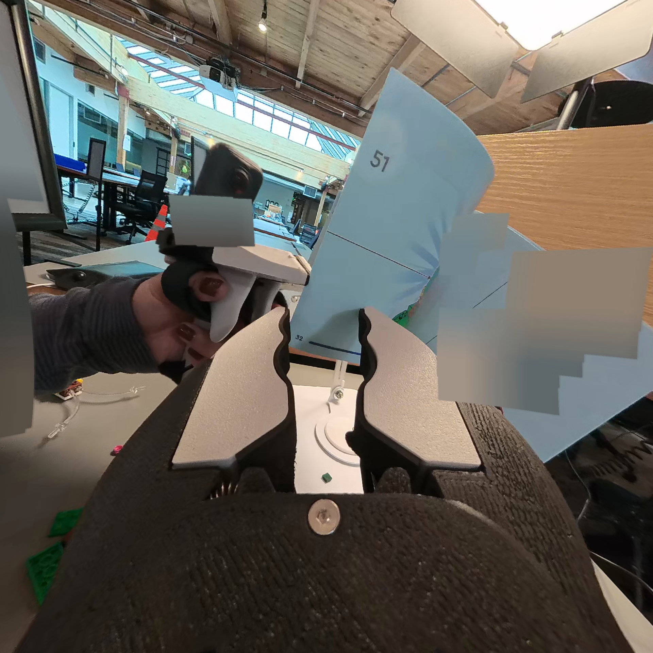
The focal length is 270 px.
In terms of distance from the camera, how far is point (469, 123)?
15.129 feet

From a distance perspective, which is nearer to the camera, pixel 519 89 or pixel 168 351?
pixel 168 351

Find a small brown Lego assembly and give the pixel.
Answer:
[70,390]

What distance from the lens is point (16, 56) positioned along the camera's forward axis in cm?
39.0

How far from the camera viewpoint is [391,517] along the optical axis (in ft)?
0.161

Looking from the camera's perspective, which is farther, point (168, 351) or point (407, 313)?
point (168, 351)

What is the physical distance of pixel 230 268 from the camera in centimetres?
15.0

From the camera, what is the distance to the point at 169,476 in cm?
5.8

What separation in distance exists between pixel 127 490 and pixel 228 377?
0.113ft

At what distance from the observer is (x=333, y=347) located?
0.483 feet

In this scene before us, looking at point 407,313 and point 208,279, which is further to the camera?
point 407,313

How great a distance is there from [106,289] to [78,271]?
0.322 metres

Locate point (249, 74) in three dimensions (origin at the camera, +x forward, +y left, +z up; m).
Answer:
(4.900, 1.372, 4.505)

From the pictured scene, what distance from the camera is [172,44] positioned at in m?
4.456

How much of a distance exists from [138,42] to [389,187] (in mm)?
6877

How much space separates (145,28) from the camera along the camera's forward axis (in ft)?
14.190

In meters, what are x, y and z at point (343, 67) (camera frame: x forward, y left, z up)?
(4.419, -0.277, 4.177)

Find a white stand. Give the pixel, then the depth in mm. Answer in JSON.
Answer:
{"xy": [339, 438], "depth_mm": 343}
